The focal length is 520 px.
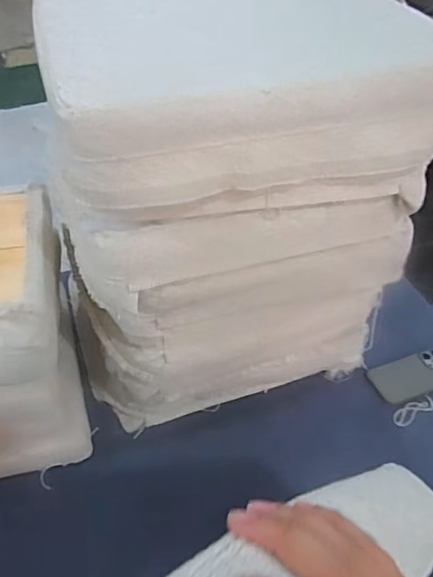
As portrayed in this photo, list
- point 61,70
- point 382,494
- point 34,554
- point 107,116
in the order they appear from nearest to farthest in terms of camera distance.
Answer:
point 382,494 → point 107,116 → point 61,70 → point 34,554

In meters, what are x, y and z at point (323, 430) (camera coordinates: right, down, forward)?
(0.191, 0.258, 0.971)

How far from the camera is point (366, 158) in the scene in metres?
0.611

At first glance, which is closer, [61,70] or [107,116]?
[107,116]

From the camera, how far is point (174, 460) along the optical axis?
3.074ft

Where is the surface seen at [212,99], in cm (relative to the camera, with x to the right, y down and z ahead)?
(-0.6, -18.6, 51.5)

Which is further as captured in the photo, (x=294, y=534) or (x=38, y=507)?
(x=38, y=507)

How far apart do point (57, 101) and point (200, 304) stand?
32.4 centimetres

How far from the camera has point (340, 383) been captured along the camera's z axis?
102.3 centimetres

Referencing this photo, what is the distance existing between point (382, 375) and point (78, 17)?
0.808m

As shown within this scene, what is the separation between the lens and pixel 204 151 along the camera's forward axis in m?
0.540

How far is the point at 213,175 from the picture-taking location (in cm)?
56.1

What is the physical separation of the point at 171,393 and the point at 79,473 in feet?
0.747

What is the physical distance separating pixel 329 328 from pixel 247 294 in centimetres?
20.6

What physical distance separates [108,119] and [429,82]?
1.121ft

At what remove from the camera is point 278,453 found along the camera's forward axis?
3.140ft

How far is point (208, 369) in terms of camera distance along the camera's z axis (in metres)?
0.833

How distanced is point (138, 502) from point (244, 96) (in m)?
0.689

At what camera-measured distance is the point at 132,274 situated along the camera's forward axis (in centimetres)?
61.6

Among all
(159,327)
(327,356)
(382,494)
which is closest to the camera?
(382,494)

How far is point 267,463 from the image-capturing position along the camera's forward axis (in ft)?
3.110

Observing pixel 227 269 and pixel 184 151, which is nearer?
pixel 184 151

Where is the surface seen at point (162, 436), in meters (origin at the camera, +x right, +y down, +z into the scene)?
(-0.101, 0.270, 0.950)
